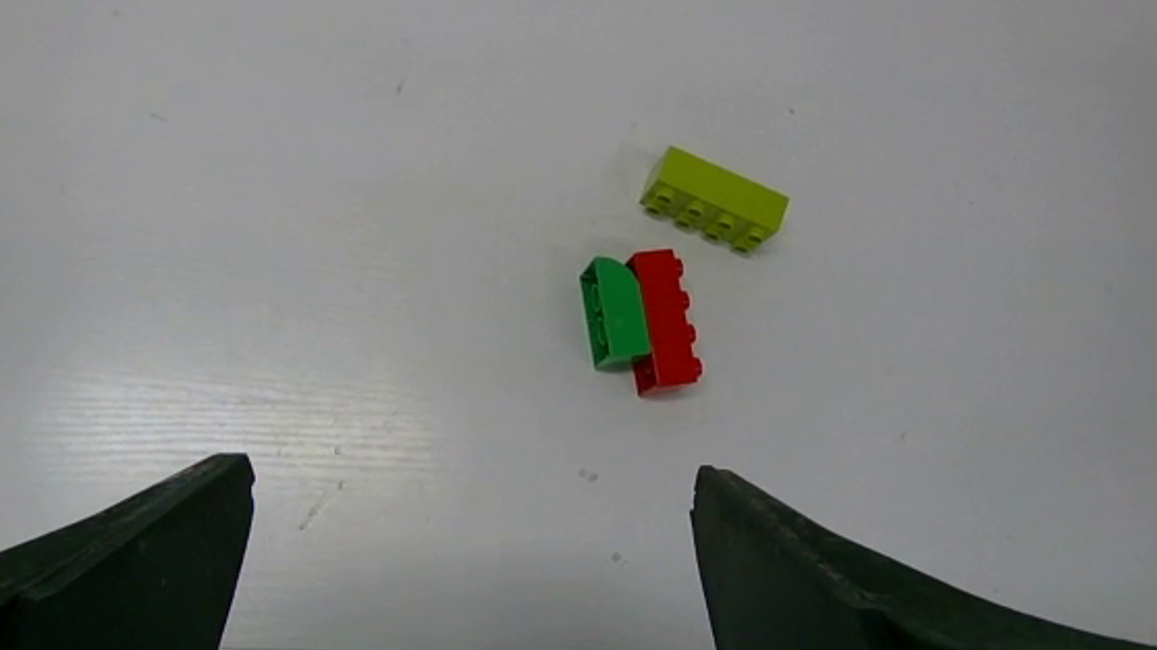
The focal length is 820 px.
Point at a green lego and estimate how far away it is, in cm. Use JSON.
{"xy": [692, 194], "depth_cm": 38.0}
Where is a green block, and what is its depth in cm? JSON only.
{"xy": [613, 304], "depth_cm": 36.7}
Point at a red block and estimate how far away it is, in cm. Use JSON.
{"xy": [669, 366], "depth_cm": 36.6}
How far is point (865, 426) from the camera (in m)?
0.406
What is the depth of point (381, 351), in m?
0.382
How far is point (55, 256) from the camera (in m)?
0.370
